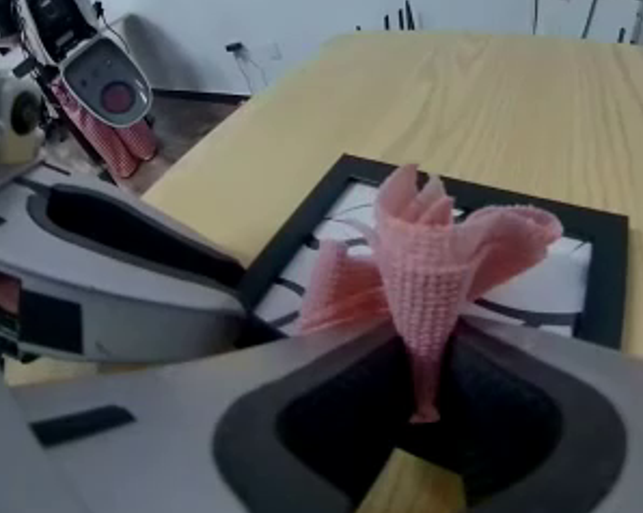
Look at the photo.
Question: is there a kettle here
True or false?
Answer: false

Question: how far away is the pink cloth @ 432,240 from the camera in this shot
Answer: approximately 3.2 in

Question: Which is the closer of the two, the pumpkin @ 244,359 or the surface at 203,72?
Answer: I don't see the pumpkin anywhere in the frame.

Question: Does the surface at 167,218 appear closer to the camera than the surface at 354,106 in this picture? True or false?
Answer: true

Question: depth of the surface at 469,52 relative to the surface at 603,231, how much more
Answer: approximately 5.0 in

